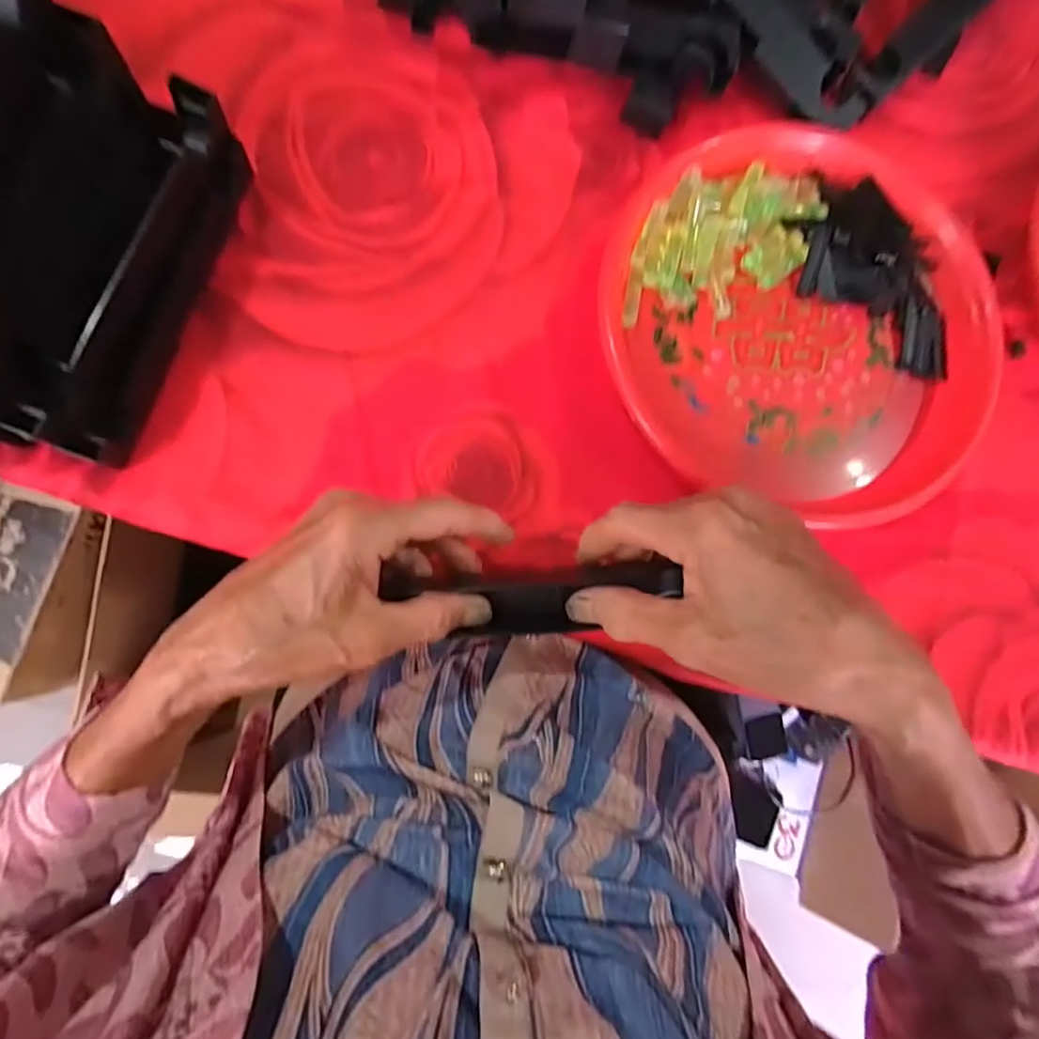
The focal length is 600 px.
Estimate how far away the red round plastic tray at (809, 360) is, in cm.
37.8
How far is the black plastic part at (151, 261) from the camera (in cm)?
32.6
